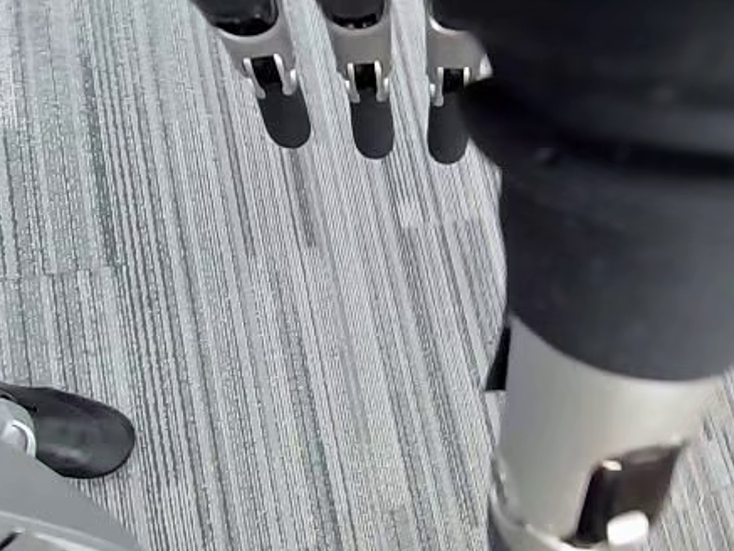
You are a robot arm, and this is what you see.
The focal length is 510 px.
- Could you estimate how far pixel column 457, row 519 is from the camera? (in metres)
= 0.610
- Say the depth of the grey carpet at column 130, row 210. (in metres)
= 0.559
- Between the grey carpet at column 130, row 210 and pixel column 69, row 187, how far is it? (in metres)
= 0.057
